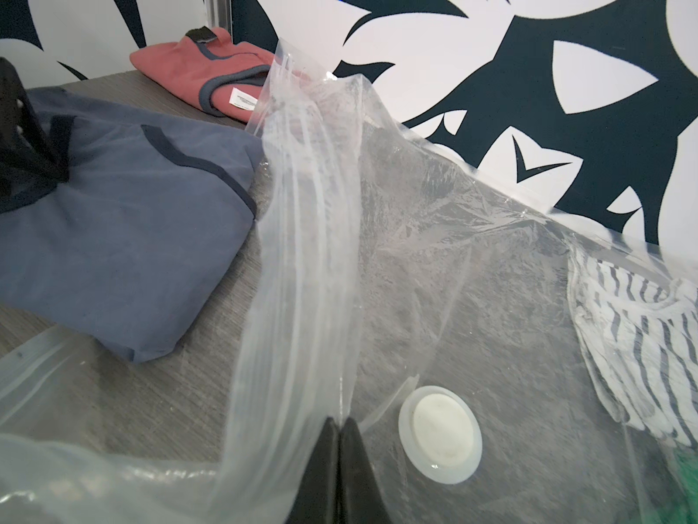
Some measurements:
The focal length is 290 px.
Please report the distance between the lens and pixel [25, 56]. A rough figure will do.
approx. 15in
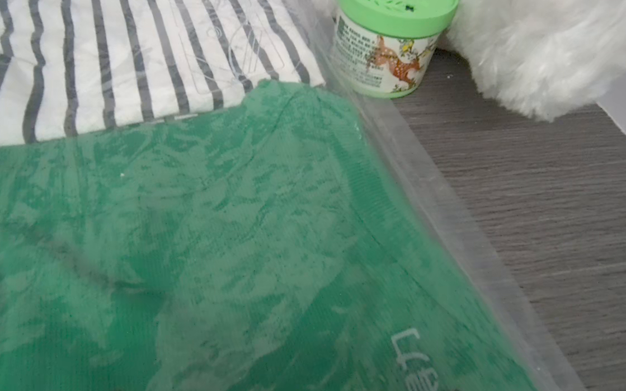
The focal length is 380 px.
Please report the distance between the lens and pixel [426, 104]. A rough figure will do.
approx. 9in
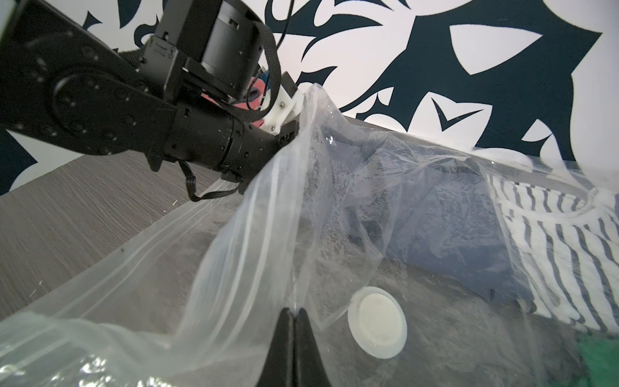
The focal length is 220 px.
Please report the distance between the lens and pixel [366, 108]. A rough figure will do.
approx. 19in
